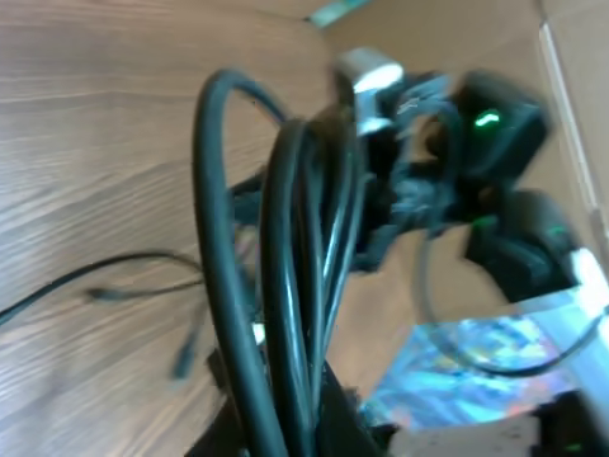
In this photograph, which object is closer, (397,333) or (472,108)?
(472,108)

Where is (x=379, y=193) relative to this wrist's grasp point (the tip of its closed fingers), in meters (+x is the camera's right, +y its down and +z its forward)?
(0.052, -0.057, 0.176)

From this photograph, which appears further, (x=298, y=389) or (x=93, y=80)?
(x=93, y=80)

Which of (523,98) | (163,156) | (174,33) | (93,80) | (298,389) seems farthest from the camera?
(174,33)

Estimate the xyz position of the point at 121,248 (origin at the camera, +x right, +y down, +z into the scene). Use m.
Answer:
(-0.218, 0.023, 0.484)

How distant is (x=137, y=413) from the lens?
45.7 centimetres

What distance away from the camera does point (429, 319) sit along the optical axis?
1.12 meters

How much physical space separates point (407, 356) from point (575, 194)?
0.62 meters

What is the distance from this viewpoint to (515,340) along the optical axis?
102.8 cm

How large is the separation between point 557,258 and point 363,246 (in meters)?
0.15

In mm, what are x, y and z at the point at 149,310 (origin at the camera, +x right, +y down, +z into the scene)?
(-189, 99, 495)

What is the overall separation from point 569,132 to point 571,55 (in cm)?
14.7

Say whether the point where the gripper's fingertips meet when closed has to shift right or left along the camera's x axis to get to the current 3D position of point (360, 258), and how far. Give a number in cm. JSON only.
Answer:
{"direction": "right", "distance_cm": 4.1}

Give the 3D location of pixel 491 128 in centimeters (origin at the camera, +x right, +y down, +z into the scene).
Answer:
(12.8, -6.8, 28.4)

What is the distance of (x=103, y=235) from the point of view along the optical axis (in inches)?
18.50

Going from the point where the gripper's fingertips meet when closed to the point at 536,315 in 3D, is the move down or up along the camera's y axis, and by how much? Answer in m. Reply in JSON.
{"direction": "down", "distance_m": 0.037}

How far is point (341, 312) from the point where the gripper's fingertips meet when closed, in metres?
0.75

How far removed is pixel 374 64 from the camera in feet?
0.80

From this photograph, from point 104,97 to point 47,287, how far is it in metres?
0.24

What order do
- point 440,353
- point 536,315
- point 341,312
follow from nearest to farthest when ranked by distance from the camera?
point 536,315
point 341,312
point 440,353

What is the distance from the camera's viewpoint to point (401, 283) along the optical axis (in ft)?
3.54

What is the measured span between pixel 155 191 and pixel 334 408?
0.52 m

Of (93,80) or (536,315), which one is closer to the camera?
(536,315)

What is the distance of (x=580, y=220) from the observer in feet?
2.83

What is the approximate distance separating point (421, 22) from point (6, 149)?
2.780 ft

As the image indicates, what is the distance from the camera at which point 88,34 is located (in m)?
0.51

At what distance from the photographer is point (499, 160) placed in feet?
0.98
